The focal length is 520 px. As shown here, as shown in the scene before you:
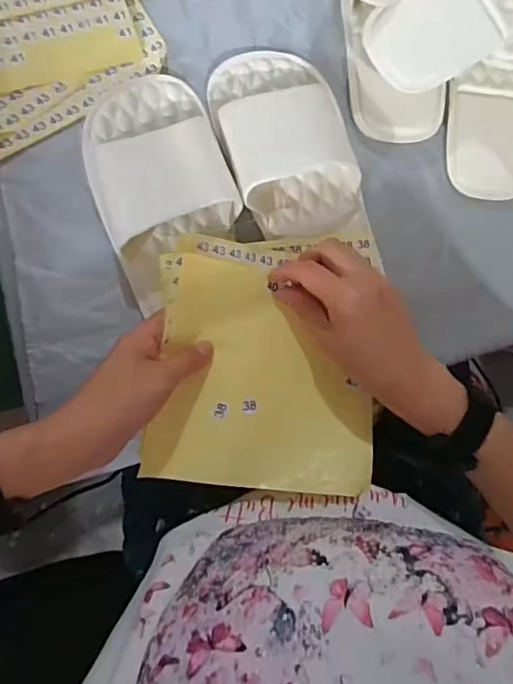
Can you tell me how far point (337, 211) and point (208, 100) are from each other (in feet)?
0.45

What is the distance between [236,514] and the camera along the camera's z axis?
385 mm

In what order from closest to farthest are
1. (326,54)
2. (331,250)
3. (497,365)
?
(331,250) < (326,54) < (497,365)

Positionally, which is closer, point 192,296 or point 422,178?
point 192,296

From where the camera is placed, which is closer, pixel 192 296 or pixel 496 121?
pixel 192 296

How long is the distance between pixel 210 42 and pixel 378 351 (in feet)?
0.94

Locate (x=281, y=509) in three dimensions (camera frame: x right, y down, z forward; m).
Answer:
(0.019, 0.118, 0.389)

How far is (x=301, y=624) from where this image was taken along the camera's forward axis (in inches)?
10.46

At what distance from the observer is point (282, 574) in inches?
11.31

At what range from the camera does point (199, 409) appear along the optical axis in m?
0.39

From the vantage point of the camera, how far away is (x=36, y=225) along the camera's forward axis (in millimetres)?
395

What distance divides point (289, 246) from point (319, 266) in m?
0.05

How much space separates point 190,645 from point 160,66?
386 millimetres

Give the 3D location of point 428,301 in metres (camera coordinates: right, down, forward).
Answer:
(0.148, -0.036, 0.435)

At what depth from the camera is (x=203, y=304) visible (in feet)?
1.25

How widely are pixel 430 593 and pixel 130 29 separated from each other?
0.43 m

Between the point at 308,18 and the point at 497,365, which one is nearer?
the point at 308,18

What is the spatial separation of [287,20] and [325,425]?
336 millimetres

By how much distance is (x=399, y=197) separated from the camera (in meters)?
0.42

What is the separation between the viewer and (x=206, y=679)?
24.9 centimetres

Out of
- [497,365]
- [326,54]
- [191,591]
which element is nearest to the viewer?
[191,591]

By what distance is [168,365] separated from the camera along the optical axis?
0.34m

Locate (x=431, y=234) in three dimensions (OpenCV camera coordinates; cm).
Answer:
(15.1, -9.3, 42.8)
